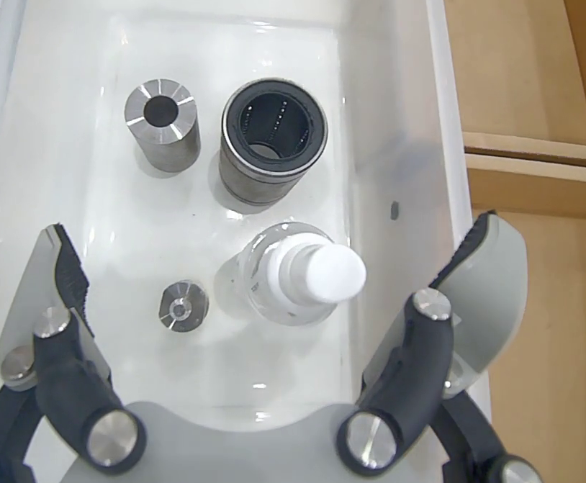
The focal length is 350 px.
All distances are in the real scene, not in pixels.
How far is the spot at pixel x=437, y=102 from the spot at pixel x=235, y=35? Use a full sentence.

The Euclidean distance from the spot at pixel x=437, y=102 to the spot at pixel x=235, y=35 measures 16.1 cm.

Farther one, the spot at pixel x=437, y=102 or the spot at pixel x=58, y=112? Use a full sentence.

Of the spot at pixel x=437, y=102 and the spot at pixel x=58, y=112, the more distant from the viewpoint is the spot at pixel x=58, y=112.

Estimate the distance between the camera and the spot at pixel x=219, y=335. Use a full sentence.

The estimated depth of the spot at pixel x=219, y=335 from the camera is 21.5 cm.

Find the distance between the spot at pixel x=42, y=76 and the camera. Use a full sentence.

The spot at pixel x=42, y=76 sits 15.2 cm from the camera.

Does the spot at pixel x=235, y=35 or the spot at pixel x=411, y=22 sit farther from the camera? Use a full sentence.

Between the spot at pixel x=235, y=35 and the spot at pixel x=411, y=22, the one lying at greater depth is the spot at pixel x=235, y=35.

How much distance separates the camera from the spot at pixel x=140, y=175? Use a full sentence.

The distance between the camera and the spot at pixel x=140, y=175 comes out to 21.1 cm.

